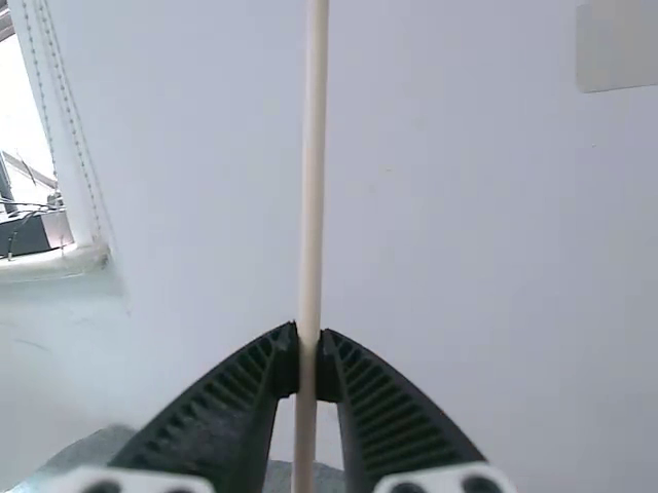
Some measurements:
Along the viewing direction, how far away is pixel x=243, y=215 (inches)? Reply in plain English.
19.2 inches from the camera.
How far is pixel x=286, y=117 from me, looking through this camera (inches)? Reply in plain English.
Its depth is about 17.0 inches.
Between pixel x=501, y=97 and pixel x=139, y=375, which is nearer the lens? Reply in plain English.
Closer: pixel x=501, y=97
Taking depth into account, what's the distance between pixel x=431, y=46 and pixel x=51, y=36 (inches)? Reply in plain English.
About 17.3 inches, straight-line.
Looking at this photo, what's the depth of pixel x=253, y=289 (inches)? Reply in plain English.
Pixel x=253, y=289 sits about 20.1 inches away.
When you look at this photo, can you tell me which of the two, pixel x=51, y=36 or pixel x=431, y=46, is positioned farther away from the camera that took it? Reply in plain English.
Pixel x=51, y=36 is deeper.
